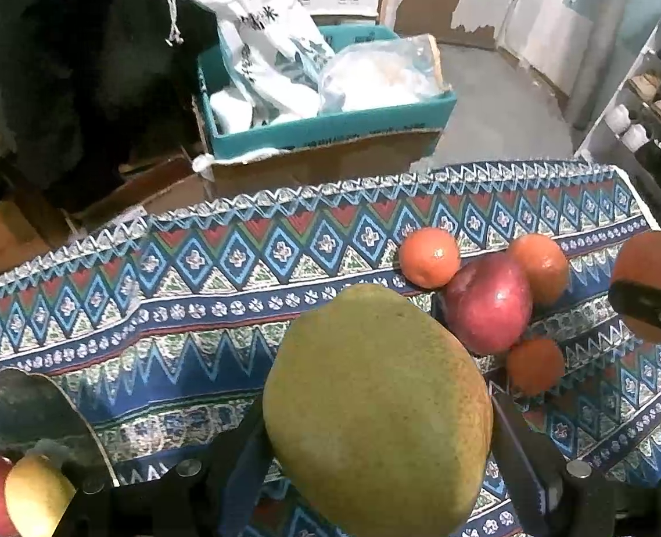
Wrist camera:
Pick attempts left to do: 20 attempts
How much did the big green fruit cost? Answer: Can't tell from the photo.
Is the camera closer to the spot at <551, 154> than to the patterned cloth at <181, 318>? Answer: No
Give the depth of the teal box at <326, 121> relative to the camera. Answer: ~41.1 centimeters
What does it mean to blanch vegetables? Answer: Boil briefly, then chill in ice water.
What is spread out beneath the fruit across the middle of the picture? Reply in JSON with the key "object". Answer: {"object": "patterned cloth"}
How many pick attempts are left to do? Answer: There are 20 pick attempts left.
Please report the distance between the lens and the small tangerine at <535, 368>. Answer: ~22.6 centimeters
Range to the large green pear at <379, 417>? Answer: ~7.6 centimeters
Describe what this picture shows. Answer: A black gripper is around a large green fruit above a blue patterned cloth, with a dark red fruit and small orange fruits nearby and a teal box of bags behind.
